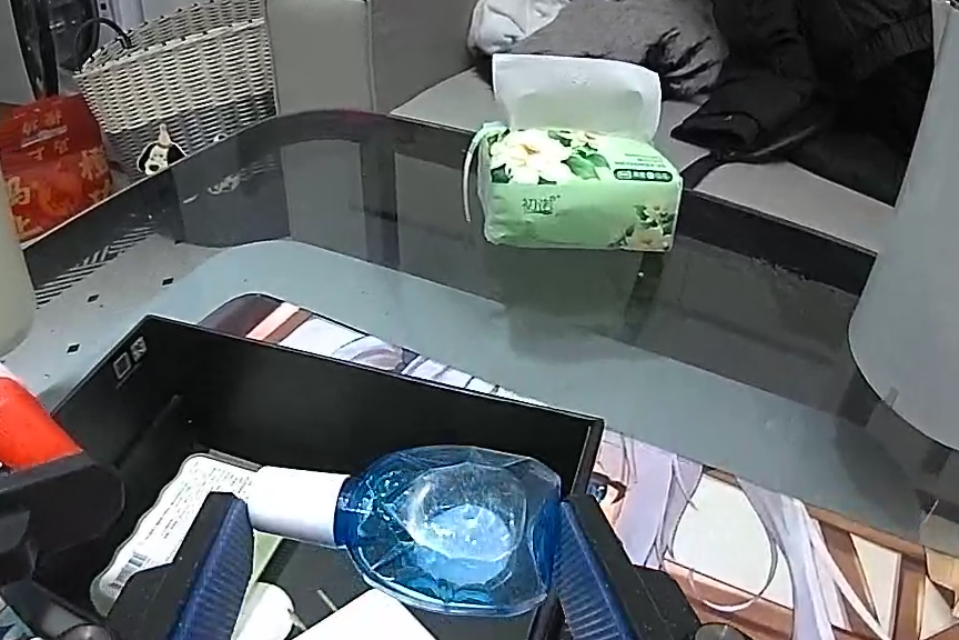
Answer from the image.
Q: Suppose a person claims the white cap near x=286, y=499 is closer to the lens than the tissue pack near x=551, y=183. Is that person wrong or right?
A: right
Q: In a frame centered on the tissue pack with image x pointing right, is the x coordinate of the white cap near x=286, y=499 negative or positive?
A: negative
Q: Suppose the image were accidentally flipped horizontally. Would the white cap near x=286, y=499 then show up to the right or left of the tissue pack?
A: right
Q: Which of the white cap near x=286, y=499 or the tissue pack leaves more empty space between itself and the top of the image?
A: the white cap
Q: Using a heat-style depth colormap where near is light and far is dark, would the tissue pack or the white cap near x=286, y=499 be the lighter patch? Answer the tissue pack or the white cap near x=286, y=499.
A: the white cap
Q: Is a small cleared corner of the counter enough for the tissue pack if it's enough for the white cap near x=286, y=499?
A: no
